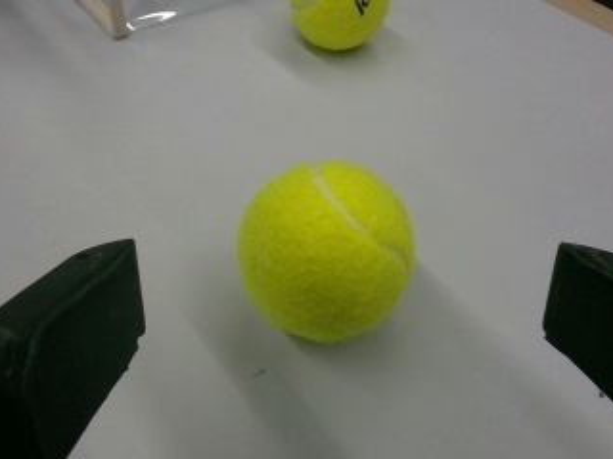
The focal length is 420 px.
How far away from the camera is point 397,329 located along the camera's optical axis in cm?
17.8

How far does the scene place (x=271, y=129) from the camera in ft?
0.796

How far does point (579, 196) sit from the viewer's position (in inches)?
9.09

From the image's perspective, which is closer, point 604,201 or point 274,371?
point 274,371

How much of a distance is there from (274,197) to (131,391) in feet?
0.302

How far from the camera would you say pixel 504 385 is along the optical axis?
0.552 feet

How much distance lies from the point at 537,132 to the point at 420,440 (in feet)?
0.663

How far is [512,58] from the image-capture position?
0.304 m

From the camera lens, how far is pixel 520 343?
0.179 metres

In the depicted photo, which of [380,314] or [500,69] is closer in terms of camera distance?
[380,314]

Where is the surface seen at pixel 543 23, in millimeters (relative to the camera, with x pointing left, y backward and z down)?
(-193, -337, -168)

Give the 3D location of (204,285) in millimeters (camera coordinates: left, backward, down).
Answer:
(45, -183, 25)

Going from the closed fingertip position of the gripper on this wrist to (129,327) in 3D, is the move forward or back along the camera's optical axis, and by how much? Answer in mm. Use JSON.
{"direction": "back", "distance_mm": 31}

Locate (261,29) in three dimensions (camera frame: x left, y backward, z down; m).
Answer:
(0.033, -0.300, -0.145)

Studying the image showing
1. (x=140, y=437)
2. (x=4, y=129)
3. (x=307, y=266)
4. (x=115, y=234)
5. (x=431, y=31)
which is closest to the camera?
(x=307, y=266)

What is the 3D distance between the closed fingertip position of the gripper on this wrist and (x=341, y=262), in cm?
1.5

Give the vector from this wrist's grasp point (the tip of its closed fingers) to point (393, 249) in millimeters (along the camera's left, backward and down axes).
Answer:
(-19, -22, 0)

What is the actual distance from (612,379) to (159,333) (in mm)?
150

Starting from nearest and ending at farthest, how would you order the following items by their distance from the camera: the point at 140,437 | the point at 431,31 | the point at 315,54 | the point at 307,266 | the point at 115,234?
1. the point at 307,266
2. the point at 140,437
3. the point at 115,234
4. the point at 315,54
5. the point at 431,31

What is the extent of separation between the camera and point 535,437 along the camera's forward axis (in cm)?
15.8

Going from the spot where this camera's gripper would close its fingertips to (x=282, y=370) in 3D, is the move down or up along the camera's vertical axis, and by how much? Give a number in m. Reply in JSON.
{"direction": "down", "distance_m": 0.050}

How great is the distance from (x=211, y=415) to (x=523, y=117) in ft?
0.825

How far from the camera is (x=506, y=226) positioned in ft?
0.705

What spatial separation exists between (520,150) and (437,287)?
11.6 centimetres

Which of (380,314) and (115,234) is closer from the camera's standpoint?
(380,314)

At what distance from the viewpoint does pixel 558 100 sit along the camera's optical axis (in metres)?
0.279

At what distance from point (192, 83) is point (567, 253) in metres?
0.237
